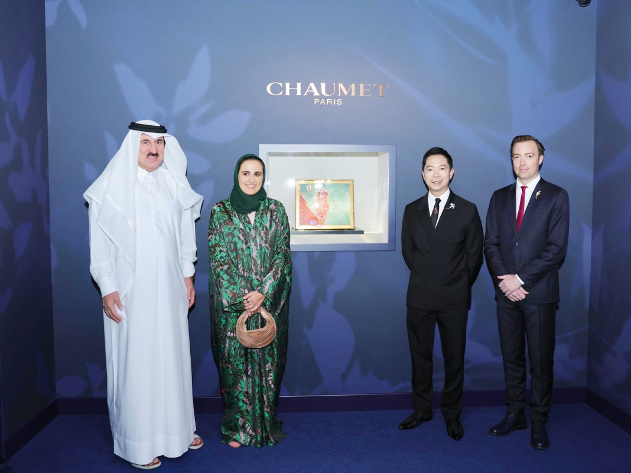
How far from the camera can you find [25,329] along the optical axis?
306cm

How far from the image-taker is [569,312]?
3.52 m

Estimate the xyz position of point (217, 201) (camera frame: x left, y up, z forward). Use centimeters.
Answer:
(71, 26, 338)

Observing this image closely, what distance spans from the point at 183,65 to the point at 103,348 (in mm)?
2124

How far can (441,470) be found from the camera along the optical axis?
2641 mm

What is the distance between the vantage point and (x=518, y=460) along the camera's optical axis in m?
2.72

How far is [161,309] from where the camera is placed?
9.00 feet

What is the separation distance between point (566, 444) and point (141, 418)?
8.60ft

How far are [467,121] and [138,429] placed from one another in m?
3.01

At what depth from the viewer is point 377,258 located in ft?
11.4

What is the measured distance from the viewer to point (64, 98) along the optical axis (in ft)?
10.9

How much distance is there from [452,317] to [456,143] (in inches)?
51.0

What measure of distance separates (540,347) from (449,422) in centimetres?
78

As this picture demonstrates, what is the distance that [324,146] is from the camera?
3378 millimetres

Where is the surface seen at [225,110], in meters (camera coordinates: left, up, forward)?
(0.64, 0.91, 3.35)

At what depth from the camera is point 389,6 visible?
3352mm

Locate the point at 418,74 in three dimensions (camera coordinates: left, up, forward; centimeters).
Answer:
(-76, 120, 340)

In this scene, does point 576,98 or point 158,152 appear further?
point 576,98

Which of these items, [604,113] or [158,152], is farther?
[604,113]

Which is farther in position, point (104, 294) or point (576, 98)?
point (576, 98)

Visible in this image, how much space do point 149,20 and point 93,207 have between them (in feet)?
4.84
